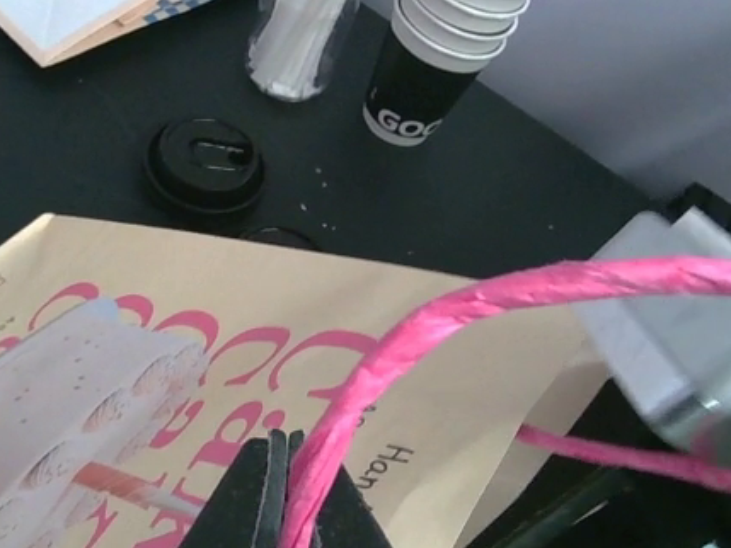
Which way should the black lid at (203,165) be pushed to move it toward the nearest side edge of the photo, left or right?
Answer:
left
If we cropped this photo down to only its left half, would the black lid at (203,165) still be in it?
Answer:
yes
